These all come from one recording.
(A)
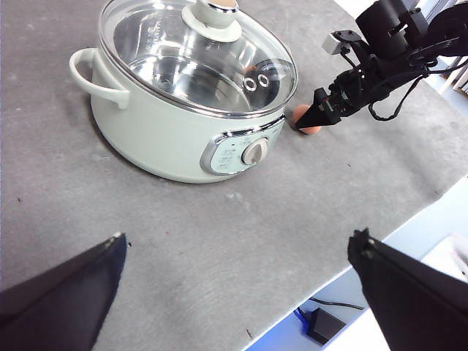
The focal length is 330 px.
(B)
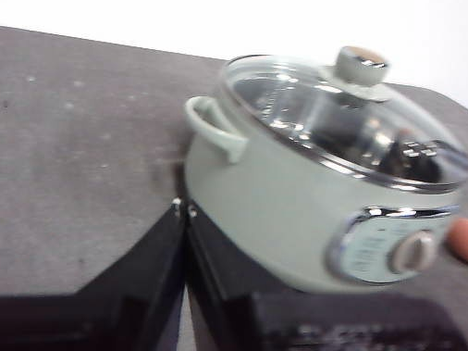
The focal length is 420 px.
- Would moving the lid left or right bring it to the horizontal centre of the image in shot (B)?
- Left.
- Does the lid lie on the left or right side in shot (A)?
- Left.
